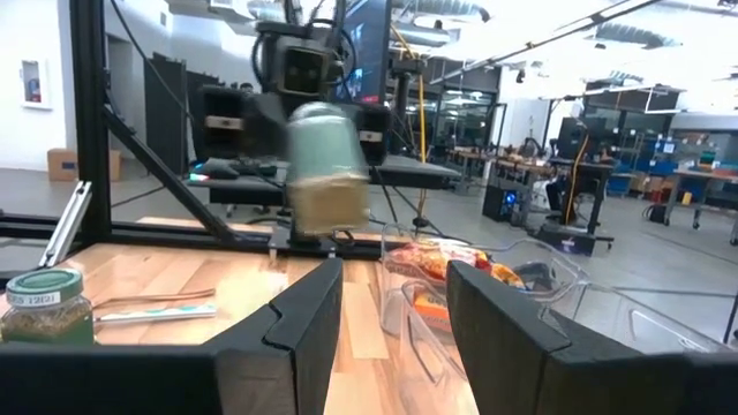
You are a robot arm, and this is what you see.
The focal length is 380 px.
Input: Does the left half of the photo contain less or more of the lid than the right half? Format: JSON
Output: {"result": "more"}
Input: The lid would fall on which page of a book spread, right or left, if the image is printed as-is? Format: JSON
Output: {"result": "left"}
